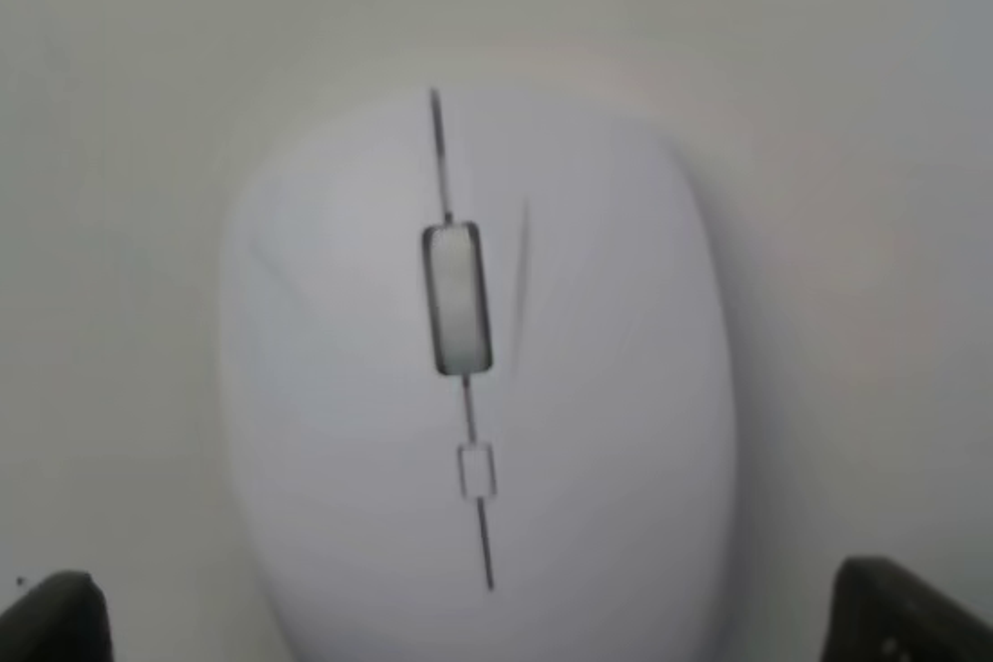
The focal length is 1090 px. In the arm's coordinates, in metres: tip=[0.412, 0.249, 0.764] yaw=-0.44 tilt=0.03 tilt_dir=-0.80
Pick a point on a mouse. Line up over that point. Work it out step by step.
Mouse: at (473, 408)
Going straight down, the gripper lands at: (456, 608)
Gap right in the image ≈ 0.002 m
Gap up in the image ≈ 0.024 m
Image right, in the arm's axes = (cos(yaw), sin(yaw)) = (cos(-0.44), sin(-0.44)) = (0.905, -0.426)
Image up, in the arm's axes = (-sin(yaw), cos(yaw)) = (0.426, 0.905)
Move = gap right × image right + gap up × image up = 0.002 × (0.905, -0.426) + 0.024 × (0.426, 0.905) = (0.012, 0.021) m
Target = tip + move = (0.412, 0.249) + (0.012, 0.021) = (0.424, 0.270) m
Length of the move = √(0.012² + 0.021²) = 0.024 m
Already lined up (within 0.02 m)? 0.024 ≥ 0.02, so no
